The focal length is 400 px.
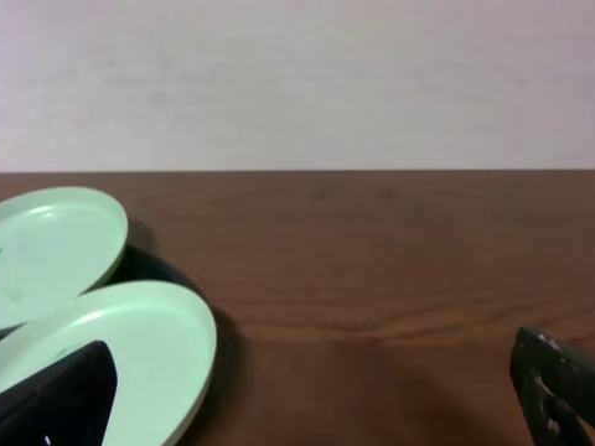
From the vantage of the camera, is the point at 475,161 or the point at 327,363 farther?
the point at 475,161

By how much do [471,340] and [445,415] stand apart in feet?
0.251

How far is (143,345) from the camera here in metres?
0.302

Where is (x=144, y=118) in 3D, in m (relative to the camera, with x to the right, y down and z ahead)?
(-0.222, -0.152, 0.585)

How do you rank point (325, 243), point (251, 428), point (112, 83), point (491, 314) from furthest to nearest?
1. point (112, 83)
2. point (325, 243)
3. point (491, 314)
4. point (251, 428)

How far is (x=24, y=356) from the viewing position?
0.296 metres

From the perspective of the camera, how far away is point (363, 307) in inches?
13.83

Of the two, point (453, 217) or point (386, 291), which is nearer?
point (386, 291)

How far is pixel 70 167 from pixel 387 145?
1.617 ft

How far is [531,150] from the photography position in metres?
0.580

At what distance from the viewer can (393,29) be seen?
1.665 ft

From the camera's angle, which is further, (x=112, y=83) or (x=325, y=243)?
(x=112, y=83)

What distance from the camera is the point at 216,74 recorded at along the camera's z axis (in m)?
0.547

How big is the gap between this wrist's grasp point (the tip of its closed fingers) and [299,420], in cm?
19.2

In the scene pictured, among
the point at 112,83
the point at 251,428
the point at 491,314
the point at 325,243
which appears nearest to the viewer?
the point at 251,428

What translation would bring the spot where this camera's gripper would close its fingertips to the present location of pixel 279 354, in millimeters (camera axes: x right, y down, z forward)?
(-14, 67, 216)

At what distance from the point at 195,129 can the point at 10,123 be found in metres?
0.279

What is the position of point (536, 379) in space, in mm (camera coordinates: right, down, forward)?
(51, 34, 85)

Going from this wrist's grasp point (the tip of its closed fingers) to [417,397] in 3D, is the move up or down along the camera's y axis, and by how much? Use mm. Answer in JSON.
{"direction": "down", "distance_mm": 85}

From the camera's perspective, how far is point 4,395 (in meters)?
0.069

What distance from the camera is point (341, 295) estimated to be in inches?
14.45

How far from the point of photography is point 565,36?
498 mm

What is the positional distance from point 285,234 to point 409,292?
0.514 ft

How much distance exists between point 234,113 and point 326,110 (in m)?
0.131

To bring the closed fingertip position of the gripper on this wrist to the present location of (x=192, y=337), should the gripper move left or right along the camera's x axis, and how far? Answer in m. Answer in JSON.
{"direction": "left", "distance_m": 0.077}

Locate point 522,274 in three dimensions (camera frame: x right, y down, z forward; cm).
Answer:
(21.7, 4.9, 38.3)

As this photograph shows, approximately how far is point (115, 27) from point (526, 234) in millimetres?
565
